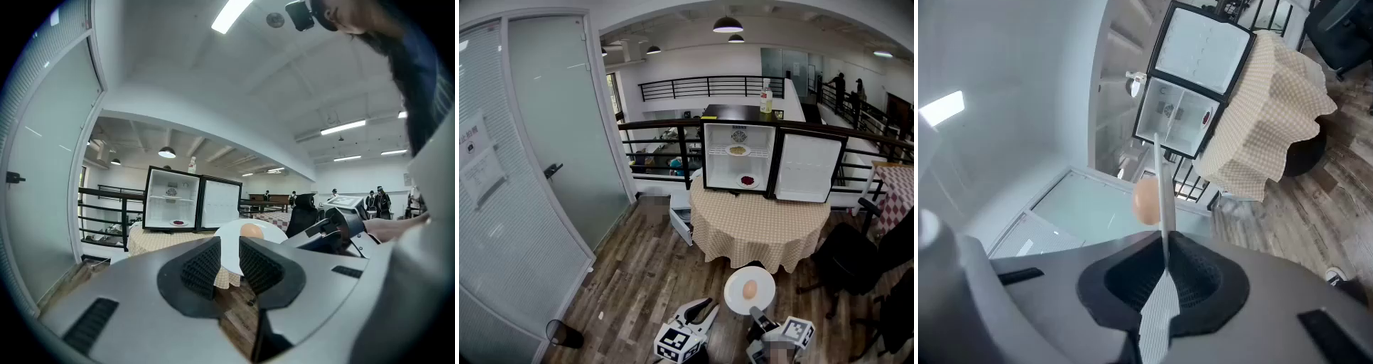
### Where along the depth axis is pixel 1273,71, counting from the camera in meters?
Roughly 0.267 m

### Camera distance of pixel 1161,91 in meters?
Roughly 0.849 m

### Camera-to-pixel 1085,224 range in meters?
Roughly 1.770 m

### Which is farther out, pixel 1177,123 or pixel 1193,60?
Pixel 1177,123

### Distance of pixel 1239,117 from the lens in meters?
Roughly 0.480 m

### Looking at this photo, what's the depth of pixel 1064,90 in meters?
Roughly 1.560 m

